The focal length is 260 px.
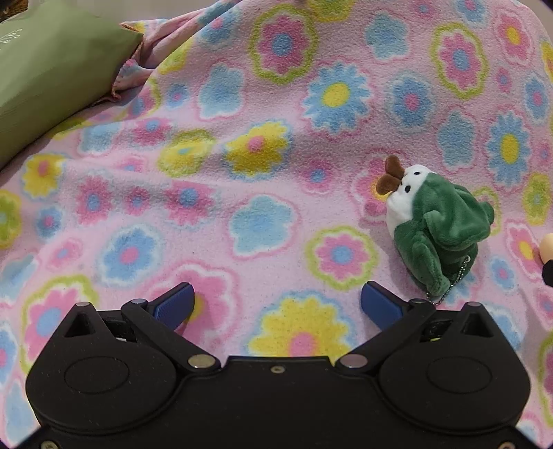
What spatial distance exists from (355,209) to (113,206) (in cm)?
19.7

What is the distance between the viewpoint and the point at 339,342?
0.118m

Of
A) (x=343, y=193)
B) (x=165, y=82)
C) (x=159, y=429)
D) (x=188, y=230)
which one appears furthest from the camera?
(x=165, y=82)

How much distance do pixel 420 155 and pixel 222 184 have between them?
17.4 cm

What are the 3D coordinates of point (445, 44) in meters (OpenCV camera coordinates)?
(0.158, -0.172, 0.159)

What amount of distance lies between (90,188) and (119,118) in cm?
12.2

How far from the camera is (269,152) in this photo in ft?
0.681

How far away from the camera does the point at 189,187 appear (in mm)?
192

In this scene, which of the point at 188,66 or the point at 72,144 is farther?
the point at 188,66

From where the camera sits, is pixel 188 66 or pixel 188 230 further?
pixel 188 66

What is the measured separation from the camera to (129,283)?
13.9 cm

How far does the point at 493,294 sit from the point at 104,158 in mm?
340

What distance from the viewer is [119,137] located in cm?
21.0

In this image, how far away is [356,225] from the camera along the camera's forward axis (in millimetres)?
187

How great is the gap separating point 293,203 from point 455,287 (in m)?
0.136

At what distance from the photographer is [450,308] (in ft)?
0.422

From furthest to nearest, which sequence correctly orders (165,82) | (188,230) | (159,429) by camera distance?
(165,82)
(188,230)
(159,429)

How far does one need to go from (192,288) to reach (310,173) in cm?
13.5

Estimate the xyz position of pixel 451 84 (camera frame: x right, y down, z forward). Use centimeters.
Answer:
(15.9, -13.0, 17.1)

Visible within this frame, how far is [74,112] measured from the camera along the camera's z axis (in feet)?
0.700

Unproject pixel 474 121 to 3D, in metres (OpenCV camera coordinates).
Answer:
(0.184, -0.098, 0.175)

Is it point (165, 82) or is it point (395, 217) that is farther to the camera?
point (165, 82)

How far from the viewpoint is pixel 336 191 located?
209mm
